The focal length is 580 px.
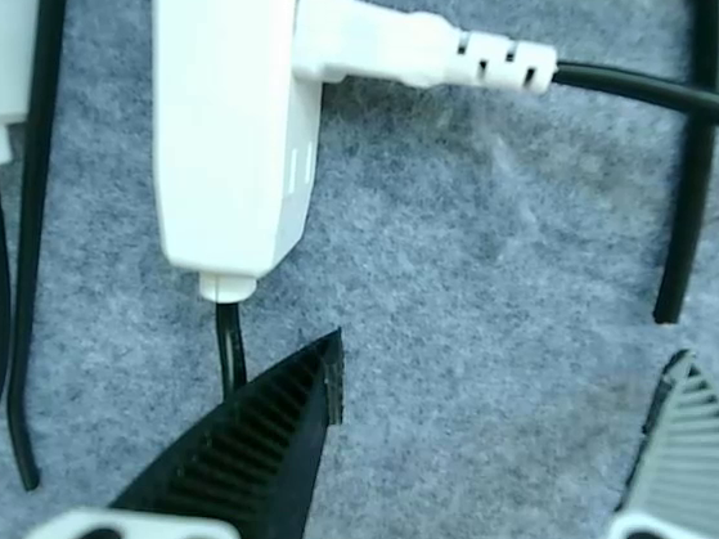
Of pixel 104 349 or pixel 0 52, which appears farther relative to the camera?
pixel 104 349

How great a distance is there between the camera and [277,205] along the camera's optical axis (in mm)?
90

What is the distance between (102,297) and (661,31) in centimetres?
12.0

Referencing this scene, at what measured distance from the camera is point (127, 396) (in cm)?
13.2

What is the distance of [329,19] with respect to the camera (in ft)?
0.272

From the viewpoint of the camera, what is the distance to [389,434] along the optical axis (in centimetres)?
12.8

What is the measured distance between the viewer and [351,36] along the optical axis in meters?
0.084

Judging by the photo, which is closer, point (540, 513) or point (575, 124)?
point (575, 124)

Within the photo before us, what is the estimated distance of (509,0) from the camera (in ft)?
0.332

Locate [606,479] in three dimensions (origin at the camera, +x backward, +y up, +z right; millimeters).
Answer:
(-126, -46, 54)

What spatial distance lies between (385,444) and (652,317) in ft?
0.203

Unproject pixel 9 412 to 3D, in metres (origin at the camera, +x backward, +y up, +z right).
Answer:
(-0.132, -0.032, -0.079)

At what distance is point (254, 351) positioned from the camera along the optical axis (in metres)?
0.125

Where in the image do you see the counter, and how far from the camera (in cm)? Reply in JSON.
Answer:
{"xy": [500, 219], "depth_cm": 11.2}

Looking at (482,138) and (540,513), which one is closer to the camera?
(482,138)

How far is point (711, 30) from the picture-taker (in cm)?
9.8

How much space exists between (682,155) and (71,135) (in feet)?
0.381

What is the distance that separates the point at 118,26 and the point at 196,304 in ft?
0.181
